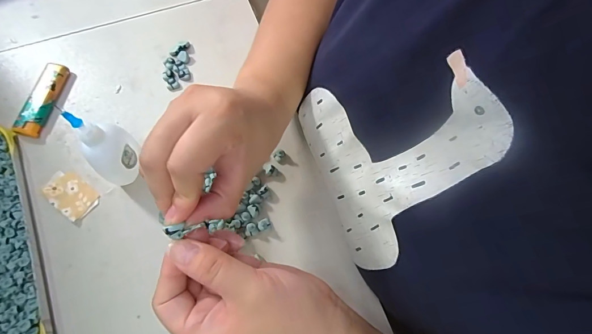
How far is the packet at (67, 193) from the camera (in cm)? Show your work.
Opposite edges: (51, 177), (90, 211)
True size: about 4.7 cm
Size in the image = sqrt((90 - 51)^2 + (211 - 177)^2) = 52 px
Focal length: about 340 px
Depth = focal length * true size / size in the image = 340 * 4.7 / 52 = 30.7 cm
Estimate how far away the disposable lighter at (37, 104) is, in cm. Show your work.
Opposite edges: (61, 64), (23, 135)
True size: about 7.9 cm
Size in the image = sqrt((61 - 23)^2 + (135 - 64)^2) = 81 px
Depth = focal length * true size / size in the image = 340 * 7.9 / 81 = 33.2 cm
